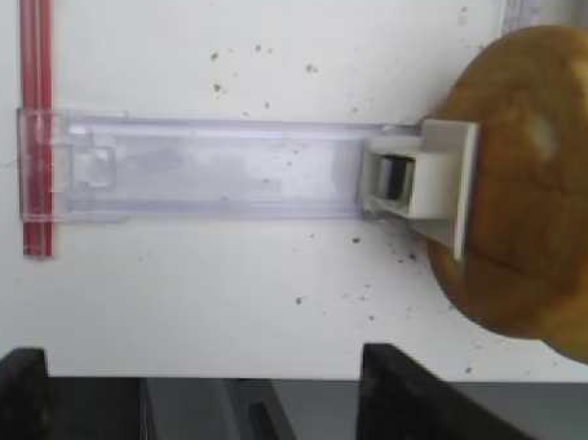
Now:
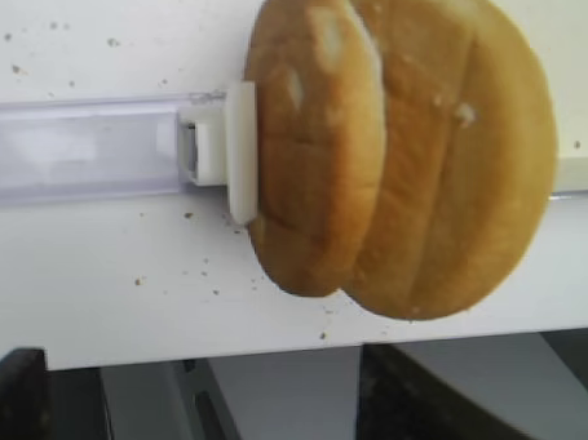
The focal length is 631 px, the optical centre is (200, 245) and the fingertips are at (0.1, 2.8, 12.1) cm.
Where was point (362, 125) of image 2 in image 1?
out of view
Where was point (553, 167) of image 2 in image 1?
out of view
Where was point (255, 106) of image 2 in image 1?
[475, 146]
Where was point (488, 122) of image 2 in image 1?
out of view
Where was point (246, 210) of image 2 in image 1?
[460, 247]
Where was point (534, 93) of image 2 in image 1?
out of view
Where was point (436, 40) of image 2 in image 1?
out of view
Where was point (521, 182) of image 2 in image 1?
out of view
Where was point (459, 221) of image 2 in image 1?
out of view
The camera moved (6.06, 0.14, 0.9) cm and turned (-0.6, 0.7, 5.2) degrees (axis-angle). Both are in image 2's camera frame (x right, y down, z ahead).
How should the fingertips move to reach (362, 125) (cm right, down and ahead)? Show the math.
In image 1: out of view, so can't triangulate
Estimated depth ≈ 13.7 cm
Right of the camera = (x - centre x) × depth / focal length = (362 - 200) × 13.7 / 631 = 3.5 cm
Down from the camera = (y - centre y) × depth / focal length = (125 - 245) × 13.7 / 631 = -2.6 cm
Offset = (right, down, depth) - fingertips = (3.5, -2.6, 13.7) - (0.1, 2.8, 12.1) = (3.4, -5.4, 1.6) cm
Between the fingers? no
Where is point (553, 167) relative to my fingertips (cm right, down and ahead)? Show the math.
In image 1: out of view, so can't triangulate
Estimated depth ≈ 14.3 cm
Right of the camera = (x - centre x) × depth / focal length = (553 - 200) × 14.3 / 631 = 8.0 cm
Down from the camera = (y - centre y) × depth / focal length = (167 - 245) × 14.3 / 631 = -1.8 cm
Offset = (right, down, depth) - fingertips = (8.0, -1.8, 14.3) - (0.1, 2.8, 12.1) = (7.9, -4.6, 2.2) cm
Between the fingers? no
